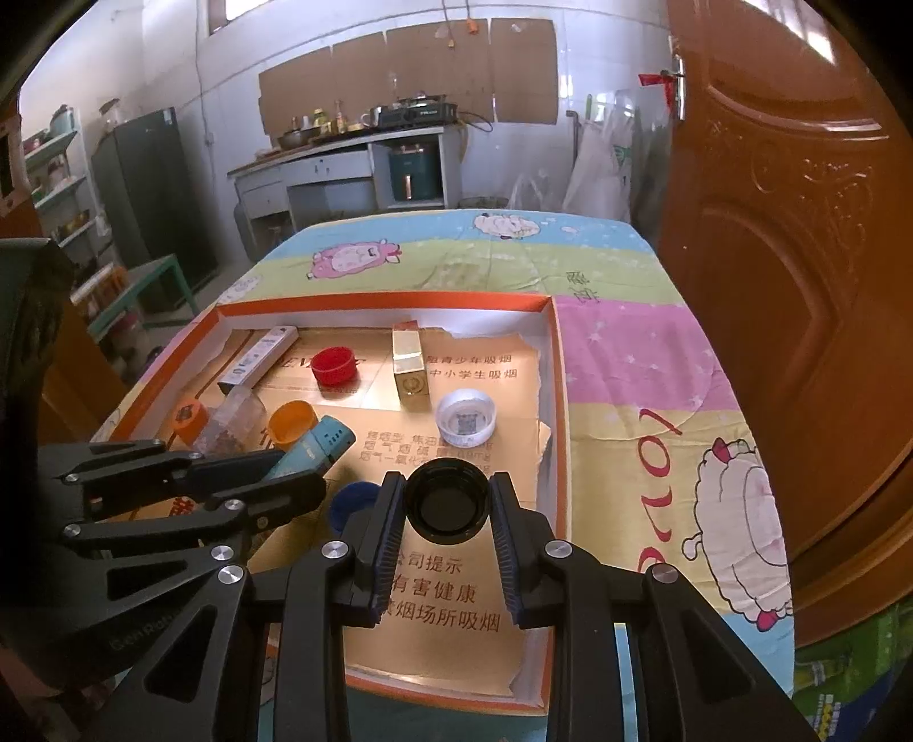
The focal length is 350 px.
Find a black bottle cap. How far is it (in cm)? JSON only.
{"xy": [447, 501], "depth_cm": 11.8}
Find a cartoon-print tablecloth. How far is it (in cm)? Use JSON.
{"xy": [627, 365], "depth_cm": 22.3}
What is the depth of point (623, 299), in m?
0.283
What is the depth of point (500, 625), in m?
0.119
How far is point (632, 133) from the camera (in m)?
0.927
